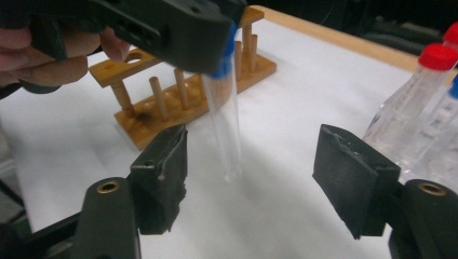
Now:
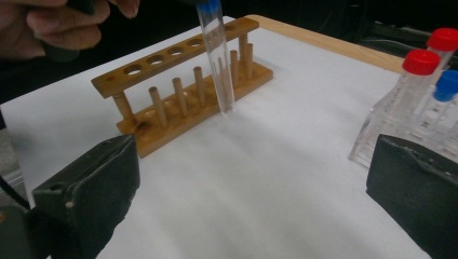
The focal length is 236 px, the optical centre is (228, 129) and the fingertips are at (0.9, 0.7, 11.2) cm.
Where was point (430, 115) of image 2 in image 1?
[443, 113]
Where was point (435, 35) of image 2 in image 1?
[452, 29]
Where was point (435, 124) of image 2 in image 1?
[448, 123]
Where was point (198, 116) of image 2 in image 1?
[199, 108]
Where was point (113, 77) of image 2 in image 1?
[112, 65]
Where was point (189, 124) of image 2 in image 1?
[190, 116]
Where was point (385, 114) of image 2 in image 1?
[395, 111]
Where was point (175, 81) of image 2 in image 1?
[177, 71]
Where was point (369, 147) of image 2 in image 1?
[376, 144]
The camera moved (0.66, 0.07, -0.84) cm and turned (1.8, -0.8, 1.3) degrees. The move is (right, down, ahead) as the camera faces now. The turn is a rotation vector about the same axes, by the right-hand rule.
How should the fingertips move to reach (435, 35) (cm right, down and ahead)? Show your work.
In image 1: (452, 29)
Lens distortion: small
Corrected for the turn = (452, 29) rotated by (-1.8, 0.8, -1.3) degrees = (453, 31)
Parallax in x = 453 − 435 = 18 px
Pixels from centre = 453 − 228 = 225 px
Depth = (focal length × move right − pixels from centre × move ahead) / parallax = (236 × 0.66 − 225 × (-0.84)) / 18 = (155.76 − (-189)) / 18 = 344.76 / 18 = 19.2 cm
Right of the camera ≈ 17.0 cm
Down from the camera ≈ -7.7 cm
Offset = (right, down, depth) − fingertips = (17.0, -7.7, 19.2) − (0.9, 0.7, 11.2) = (16.1, -8.4, 8.0) cm
If I closed now, would that point be between the fingertips? no
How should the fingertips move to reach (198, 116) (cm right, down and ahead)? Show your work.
In image 1: (199, 108)
Lens distortion: small
Corrected for the turn = (199, 108) rotated by (-1.8, 0.8, -1.3) degrees = (202, 116)
Parallax in x = 202 − 198 = 4 px, too small to triangulate
Estimated depth ≈ 31.3 cm
Right of the camera = (x − centre x) × depth / focal length = (198 − 228) × 31.3 / 236 = -4.0 cm
Down from the camera = (y − centre y) × depth / focal length = (116 − 129) × 31.3 / 236 = -1.7 cm
Offset = (right, down, depth) − fingertips = (-4.0, -1.7, 31.3) − (0.9, 0.7, 11.2) = (-4.9, -2.4, 20.1) cm
If I closed now, would that point be between the fingertips? no
